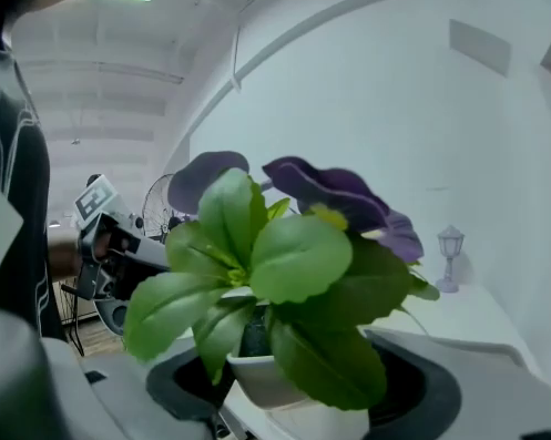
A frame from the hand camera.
closer: point column 162, row 254 or point column 416, row 164 = point column 162, row 254
lens-to-point column 434, row 169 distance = 385 millimetres
point column 164, row 129 depth from viewpoint = 2705 millimetres
